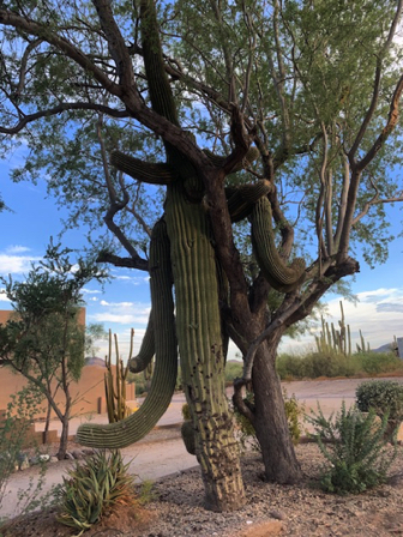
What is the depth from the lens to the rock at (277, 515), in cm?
398.6
